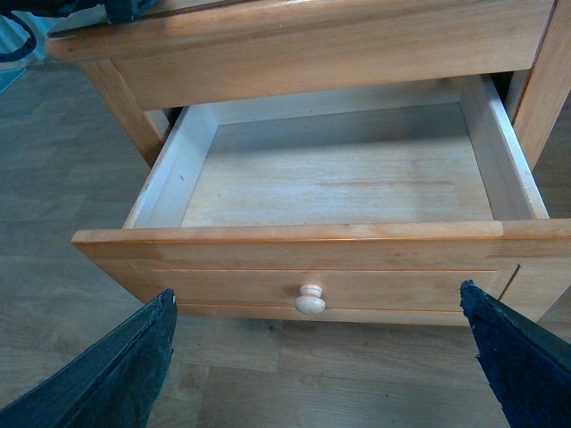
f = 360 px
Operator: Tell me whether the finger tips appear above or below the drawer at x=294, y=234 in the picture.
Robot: below
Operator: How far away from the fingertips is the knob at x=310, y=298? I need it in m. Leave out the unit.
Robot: 0.185
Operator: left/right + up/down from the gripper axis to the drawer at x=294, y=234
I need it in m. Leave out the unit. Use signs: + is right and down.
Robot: [-0.002, 0.062]
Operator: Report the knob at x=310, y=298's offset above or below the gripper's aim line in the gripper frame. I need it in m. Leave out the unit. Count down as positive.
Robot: 0.125
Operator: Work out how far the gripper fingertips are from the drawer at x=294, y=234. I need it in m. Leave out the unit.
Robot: 0.145
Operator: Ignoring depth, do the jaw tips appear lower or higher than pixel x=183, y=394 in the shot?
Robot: higher
